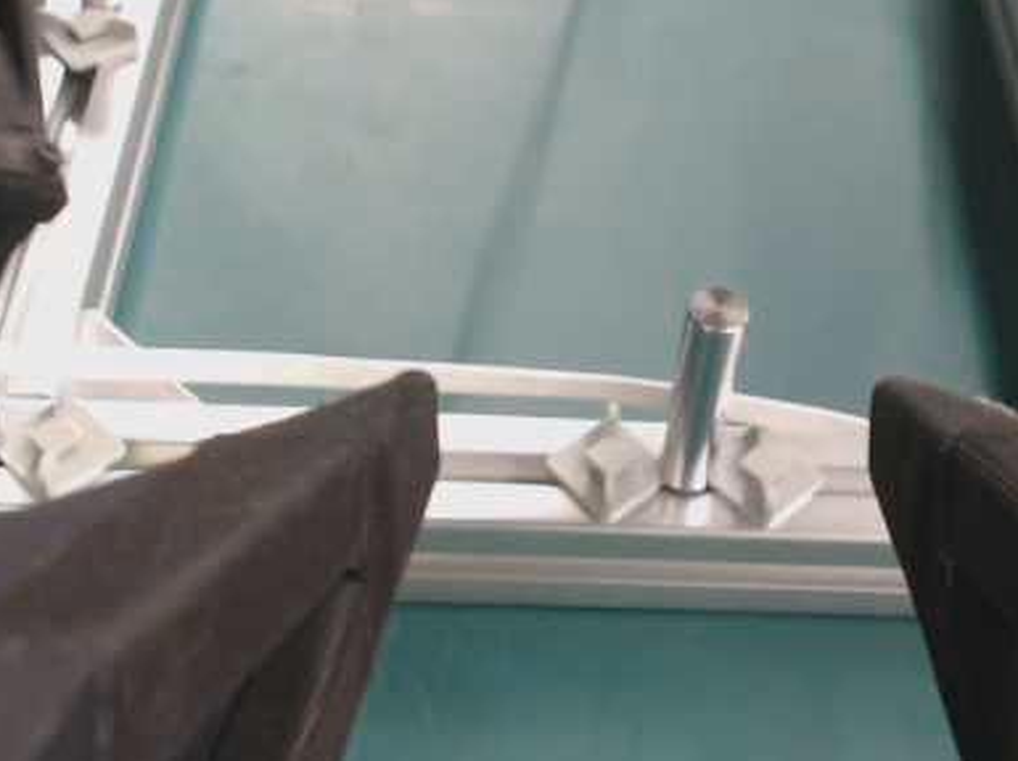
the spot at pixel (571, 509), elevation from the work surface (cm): 3.0
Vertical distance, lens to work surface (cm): 31.9
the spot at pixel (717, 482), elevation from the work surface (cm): 3.3
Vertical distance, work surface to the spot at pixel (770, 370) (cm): 0.0
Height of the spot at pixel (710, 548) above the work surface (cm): 2.4
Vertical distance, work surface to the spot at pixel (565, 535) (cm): 2.7
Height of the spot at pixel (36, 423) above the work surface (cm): 3.3
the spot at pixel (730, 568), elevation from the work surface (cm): 1.6
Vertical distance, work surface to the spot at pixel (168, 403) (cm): 2.7
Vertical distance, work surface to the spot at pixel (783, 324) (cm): 0.0
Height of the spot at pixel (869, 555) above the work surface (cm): 2.4
